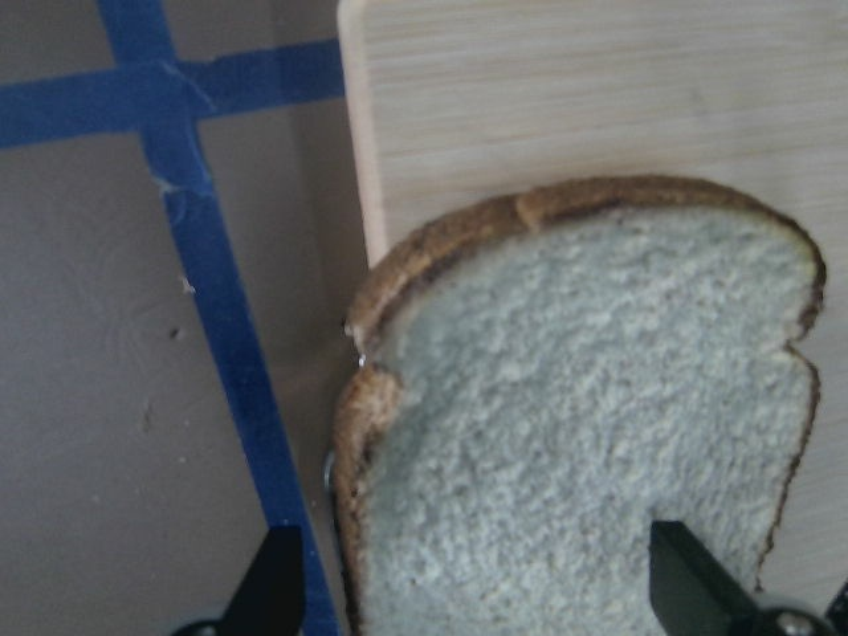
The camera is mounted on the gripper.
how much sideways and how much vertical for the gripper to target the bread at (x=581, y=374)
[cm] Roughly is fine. right 2 centimeters; up 5 centimeters
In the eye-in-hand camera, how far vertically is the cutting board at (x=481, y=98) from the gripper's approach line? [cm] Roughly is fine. up 10 centimeters
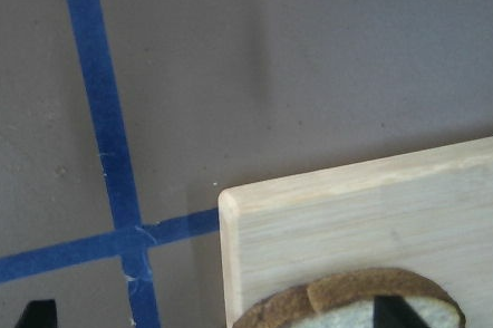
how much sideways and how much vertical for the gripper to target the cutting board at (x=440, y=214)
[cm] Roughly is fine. right 9 centimeters; up 2 centimeters
